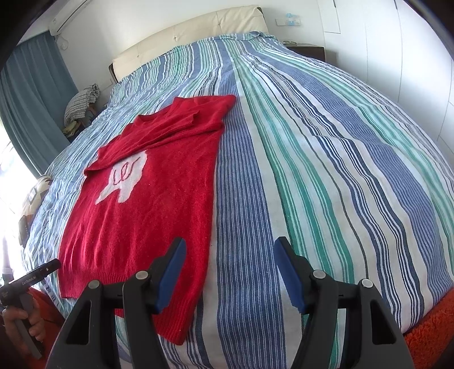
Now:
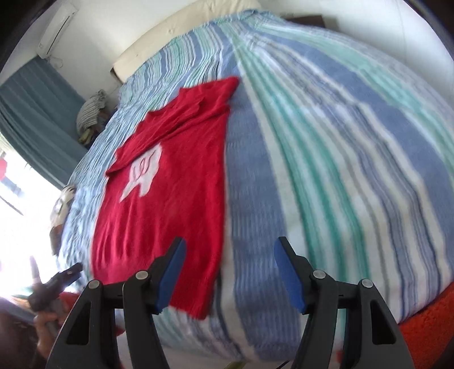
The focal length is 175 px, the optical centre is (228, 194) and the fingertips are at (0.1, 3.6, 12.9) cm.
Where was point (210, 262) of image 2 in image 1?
[193, 286]
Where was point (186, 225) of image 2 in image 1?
[167, 242]
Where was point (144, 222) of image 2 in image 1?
[120, 230]
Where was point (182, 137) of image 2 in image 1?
[172, 147]
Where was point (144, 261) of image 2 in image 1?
[116, 274]
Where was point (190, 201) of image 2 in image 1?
[174, 216]
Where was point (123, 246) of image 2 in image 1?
[94, 253]
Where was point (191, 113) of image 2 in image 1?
[184, 125]
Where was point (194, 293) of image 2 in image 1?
[172, 316]
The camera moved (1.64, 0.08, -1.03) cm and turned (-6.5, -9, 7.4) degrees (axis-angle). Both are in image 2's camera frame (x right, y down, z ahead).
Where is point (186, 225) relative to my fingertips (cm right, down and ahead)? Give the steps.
Match in image 1: (167, 242)
Lens distortion: too large to triangulate
Depth ≈ 18.1 cm
Right of the camera = (x - centre x) * depth / focal length = (186 - 228) * 18.1 / 175 = -4.3 cm
Down from the camera = (y - centre y) * depth / focal length = (225 - 194) * 18.1 / 175 = 3.2 cm
From the fingertips = (right, down, depth) - fingertips = (-4.3, 3.2, 18.1) - (0.1, 3.6, 12.9) = (-4.4, -0.4, 5.2) cm
Between the fingers? no
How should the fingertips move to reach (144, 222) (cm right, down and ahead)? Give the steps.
Match in image 1: (120, 230)
Lens distortion: too large to triangulate
Depth ≈ 21.7 cm
Right of the camera ≈ -11.5 cm
Down from the camera ≈ 3.8 cm
From the fingertips = (right, down, depth) - fingertips = (-11.5, 3.8, 21.7) - (0.1, 3.6, 12.9) = (-11.6, 0.2, 8.8) cm
Between the fingers? no
